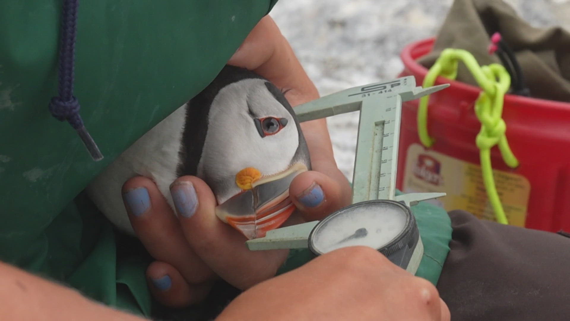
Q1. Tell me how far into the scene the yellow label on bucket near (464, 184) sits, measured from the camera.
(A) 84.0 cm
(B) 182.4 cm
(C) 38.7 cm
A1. (A) 84.0 cm

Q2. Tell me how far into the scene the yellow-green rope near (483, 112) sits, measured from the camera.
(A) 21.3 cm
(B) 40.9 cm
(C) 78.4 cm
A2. (C) 78.4 cm

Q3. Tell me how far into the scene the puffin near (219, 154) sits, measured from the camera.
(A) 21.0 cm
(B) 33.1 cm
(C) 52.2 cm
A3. (C) 52.2 cm

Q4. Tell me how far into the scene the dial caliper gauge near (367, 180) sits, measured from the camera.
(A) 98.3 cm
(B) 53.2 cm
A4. (B) 53.2 cm

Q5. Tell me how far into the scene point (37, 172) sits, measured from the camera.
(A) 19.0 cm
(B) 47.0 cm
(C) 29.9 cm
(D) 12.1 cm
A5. (B) 47.0 cm

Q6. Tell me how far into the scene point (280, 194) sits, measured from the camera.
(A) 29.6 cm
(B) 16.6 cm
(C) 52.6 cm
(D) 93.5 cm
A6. (C) 52.6 cm

